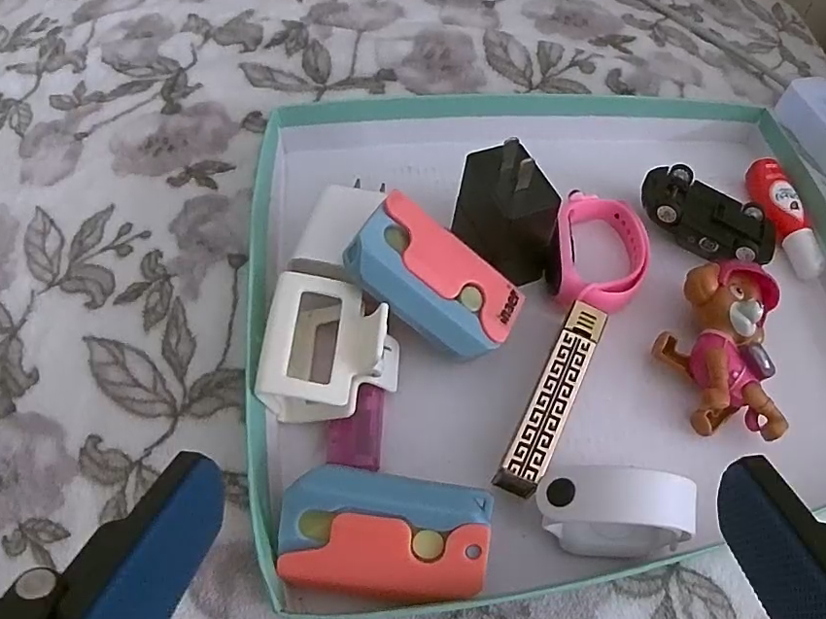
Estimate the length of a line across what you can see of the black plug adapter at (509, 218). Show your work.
True span ≈ 5.8 cm
Endpoints: (466, 159), (546, 268)
Span in the image = √((546 − 466)² + (268 − 159)²) = 135 px
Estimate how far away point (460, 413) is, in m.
0.230
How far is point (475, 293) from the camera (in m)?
0.230
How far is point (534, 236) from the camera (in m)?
0.239
